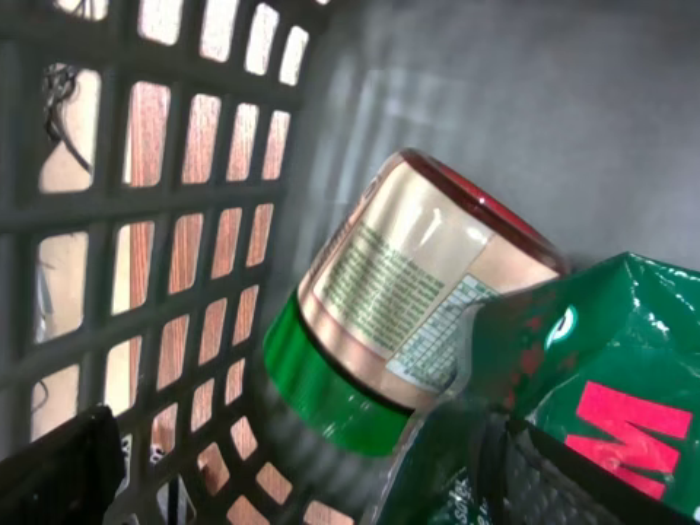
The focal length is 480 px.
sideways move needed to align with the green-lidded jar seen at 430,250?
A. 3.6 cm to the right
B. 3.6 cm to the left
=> A
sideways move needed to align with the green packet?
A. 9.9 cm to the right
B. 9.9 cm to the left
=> A
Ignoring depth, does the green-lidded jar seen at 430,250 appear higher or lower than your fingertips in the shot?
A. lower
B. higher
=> B
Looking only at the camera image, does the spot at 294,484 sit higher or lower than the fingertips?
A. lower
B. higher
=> A
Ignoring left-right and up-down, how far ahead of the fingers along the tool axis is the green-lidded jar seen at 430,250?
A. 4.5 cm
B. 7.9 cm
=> A
